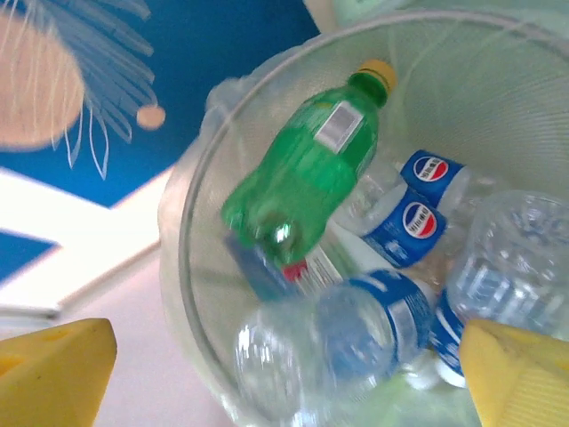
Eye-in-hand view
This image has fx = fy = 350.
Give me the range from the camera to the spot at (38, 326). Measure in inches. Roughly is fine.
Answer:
30in or so.
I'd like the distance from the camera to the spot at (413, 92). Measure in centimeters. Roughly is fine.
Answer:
I'd estimate 27cm.
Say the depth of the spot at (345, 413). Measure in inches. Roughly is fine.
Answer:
About 7in.
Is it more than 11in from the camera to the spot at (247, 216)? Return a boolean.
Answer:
false
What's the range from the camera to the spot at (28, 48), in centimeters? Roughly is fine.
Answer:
Roughly 33cm from the viewpoint.
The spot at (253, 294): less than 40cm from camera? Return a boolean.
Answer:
true
